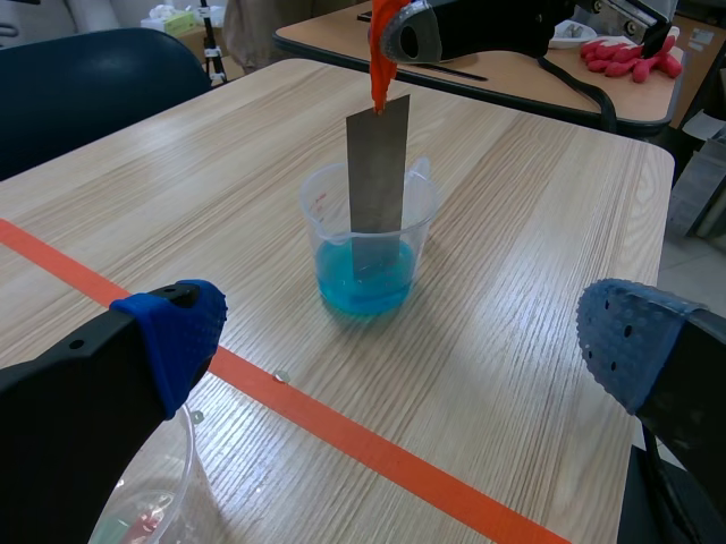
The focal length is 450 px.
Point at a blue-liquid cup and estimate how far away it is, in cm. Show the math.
Position in the image: (371, 289)
Opposite edges: (310, 241), (427, 233)
Apparent size = √((427 − 310)² + (241 − 233)²) = 117 px
Real size ≈ 8.0 cm
Depth = focal length × real size ÷ apparent size = 450 × 8.0 ÷ 117 = 30.8 cm
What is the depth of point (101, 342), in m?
0.07
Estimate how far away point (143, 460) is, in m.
0.25
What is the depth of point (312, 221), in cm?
29.0
